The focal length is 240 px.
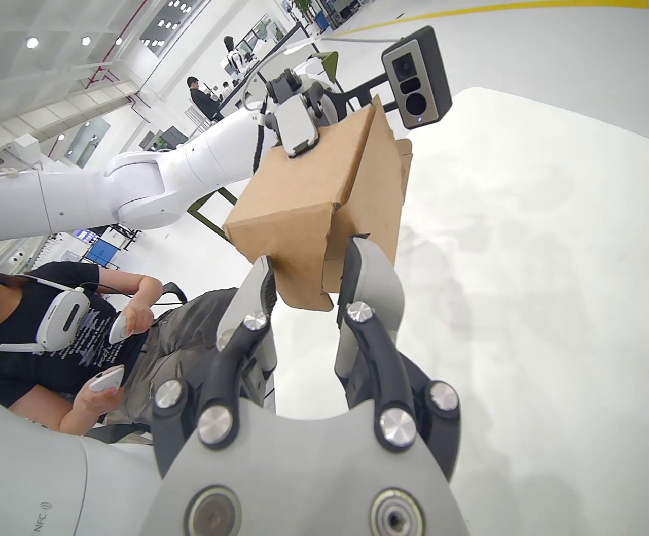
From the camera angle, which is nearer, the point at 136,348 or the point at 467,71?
the point at 136,348

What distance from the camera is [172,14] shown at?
12.092 ft

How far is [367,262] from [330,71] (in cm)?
74.3

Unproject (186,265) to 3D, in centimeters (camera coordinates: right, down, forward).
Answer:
(-138.3, 10.7, 251.6)

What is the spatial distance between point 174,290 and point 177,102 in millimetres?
4793

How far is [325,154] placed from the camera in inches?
5.92

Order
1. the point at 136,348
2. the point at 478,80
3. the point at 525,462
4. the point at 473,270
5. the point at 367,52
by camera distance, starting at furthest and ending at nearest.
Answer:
the point at 367,52 > the point at 478,80 > the point at 136,348 > the point at 473,270 > the point at 525,462

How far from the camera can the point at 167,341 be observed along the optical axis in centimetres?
72.7

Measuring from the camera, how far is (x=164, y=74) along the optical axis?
3980 millimetres

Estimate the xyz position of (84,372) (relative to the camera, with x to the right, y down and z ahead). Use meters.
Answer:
(-0.626, 0.315, 0.601)

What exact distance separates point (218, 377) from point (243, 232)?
0.295 ft

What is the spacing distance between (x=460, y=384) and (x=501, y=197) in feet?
0.795

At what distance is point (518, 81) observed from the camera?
1039 millimetres

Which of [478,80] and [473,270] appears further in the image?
[478,80]

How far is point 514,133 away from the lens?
33.9 cm

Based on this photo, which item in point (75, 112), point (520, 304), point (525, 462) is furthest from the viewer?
point (75, 112)

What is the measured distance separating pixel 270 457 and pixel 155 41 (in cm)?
600.3

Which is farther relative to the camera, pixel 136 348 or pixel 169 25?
pixel 169 25

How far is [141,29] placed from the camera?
370.1 cm

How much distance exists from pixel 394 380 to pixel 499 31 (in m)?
2.105

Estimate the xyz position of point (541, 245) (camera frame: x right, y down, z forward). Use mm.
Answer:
(248, -11, 255)

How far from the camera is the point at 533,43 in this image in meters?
1.091

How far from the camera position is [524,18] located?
1.211 meters
